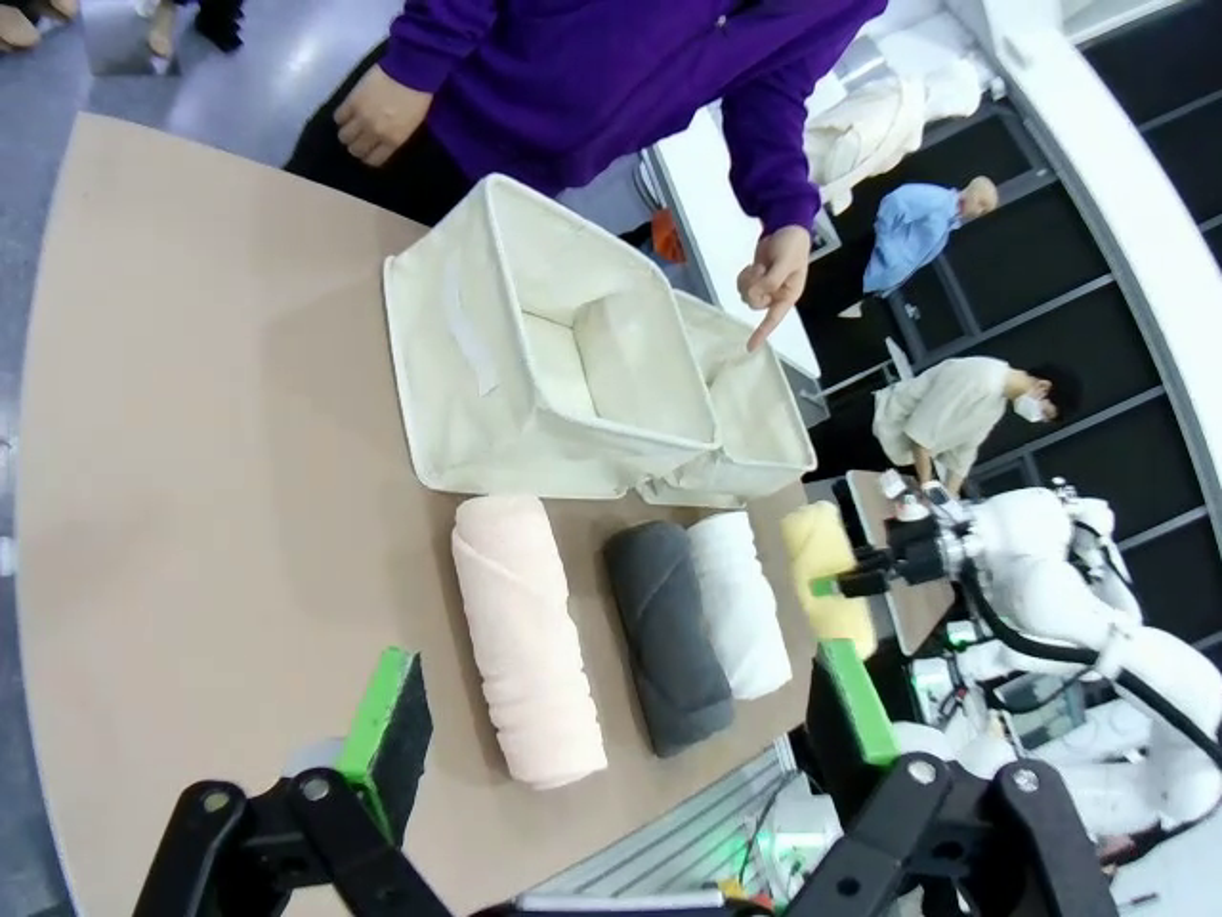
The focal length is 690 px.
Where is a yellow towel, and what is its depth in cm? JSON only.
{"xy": [812, 530], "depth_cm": 84.3}
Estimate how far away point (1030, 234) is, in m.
4.078
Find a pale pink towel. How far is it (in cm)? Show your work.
Position in the image: (506, 558)
Edge pixels: (493, 498), (558, 786)
Span in the image = sqrt((558 - 493)^2 + (786 - 498)^2) = 295 px
Actual span: about 21.5 cm
Distance from the camera = focal length * actual span / span in the image = 690 * 21.5 / 295 = 50.3 cm
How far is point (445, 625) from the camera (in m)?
0.492
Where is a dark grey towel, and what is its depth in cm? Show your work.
Position in the image: (676, 669)
Edge pixels: (638, 527), (698, 743)
Span in the image = sqrt((698 - 638)^2 + (743 - 527)^2) = 224 px
Actual span: about 20.8 cm
Distance from the camera = focal length * actual span / span in the image = 690 * 20.8 / 224 = 64.1 cm
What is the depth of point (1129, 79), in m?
3.347
